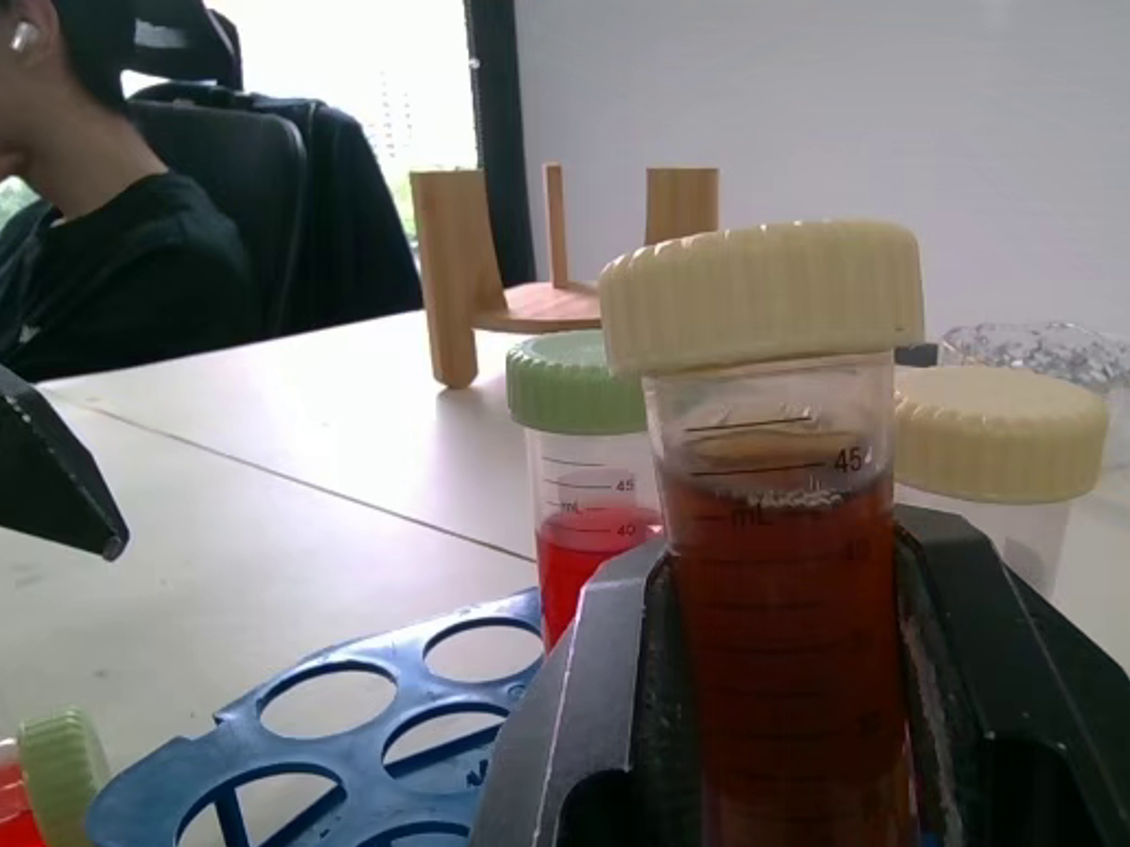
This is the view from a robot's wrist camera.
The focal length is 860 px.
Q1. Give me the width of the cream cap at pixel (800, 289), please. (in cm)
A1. 1.1cm

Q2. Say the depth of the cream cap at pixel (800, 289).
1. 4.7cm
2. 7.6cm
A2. 2.

